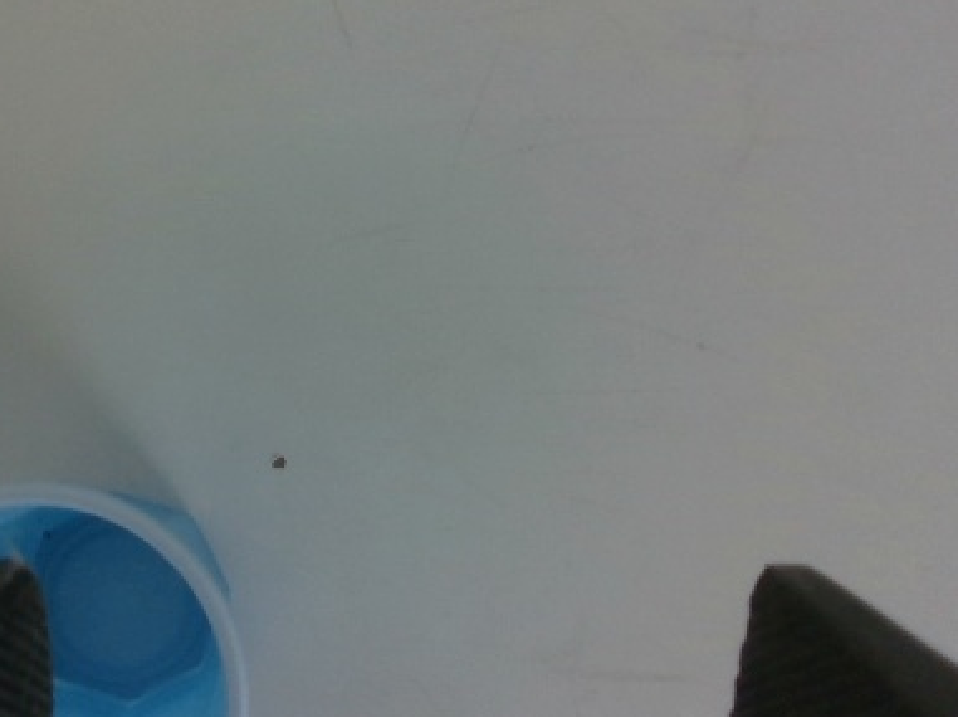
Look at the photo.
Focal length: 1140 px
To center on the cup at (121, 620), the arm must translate left.
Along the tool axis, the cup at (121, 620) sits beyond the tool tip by 4.9 in.
